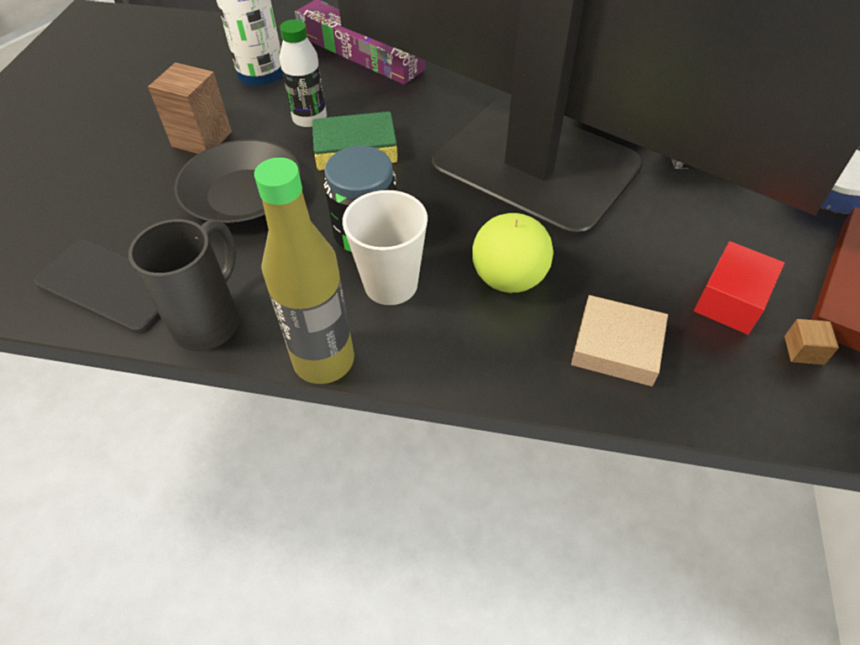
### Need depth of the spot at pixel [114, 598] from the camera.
Close to 1.347m.

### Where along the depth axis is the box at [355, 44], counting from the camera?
Around 0.923m.

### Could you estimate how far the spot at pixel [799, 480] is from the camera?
Estimated at 0.583m.

